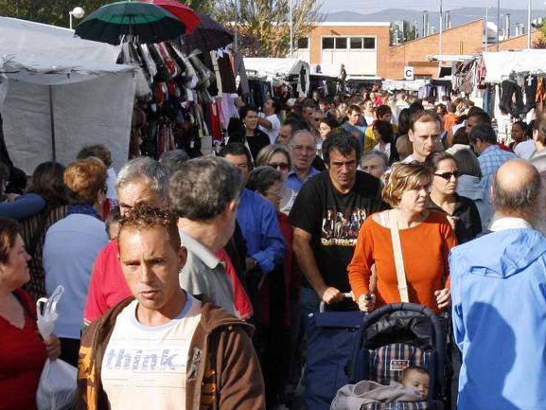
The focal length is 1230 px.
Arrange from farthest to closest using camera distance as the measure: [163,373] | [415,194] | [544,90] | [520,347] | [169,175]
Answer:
[544,90] → [415,194] → [169,175] → [520,347] → [163,373]

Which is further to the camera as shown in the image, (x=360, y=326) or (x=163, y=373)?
(x=360, y=326)

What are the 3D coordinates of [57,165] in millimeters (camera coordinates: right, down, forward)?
(-1247, -229, 7286)

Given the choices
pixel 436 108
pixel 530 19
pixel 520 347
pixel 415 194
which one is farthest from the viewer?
pixel 530 19

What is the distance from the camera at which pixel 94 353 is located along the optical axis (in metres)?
3.40

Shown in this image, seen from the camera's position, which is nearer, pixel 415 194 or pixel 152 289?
pixel 152 289

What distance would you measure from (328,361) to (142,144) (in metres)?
6.87

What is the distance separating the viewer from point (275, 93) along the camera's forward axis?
30.1m

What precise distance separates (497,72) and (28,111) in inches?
347

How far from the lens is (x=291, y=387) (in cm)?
953

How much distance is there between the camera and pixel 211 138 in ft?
48.7

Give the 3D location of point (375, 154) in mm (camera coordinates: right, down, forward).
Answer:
(804, -396, 9646)

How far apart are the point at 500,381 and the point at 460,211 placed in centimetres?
295

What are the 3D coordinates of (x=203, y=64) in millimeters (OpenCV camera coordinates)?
(-807, -1650, 14656)

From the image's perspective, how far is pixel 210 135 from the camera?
48.8 ft

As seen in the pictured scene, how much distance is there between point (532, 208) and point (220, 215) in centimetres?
125

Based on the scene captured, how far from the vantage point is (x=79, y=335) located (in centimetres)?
652

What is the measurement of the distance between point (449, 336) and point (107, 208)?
2.41 meters

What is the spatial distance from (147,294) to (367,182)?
182 inches

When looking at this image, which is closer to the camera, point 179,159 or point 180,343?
point 180,343

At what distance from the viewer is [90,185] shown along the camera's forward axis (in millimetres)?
6651

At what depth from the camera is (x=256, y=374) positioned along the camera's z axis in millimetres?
3322

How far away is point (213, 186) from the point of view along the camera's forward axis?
15.9 feet
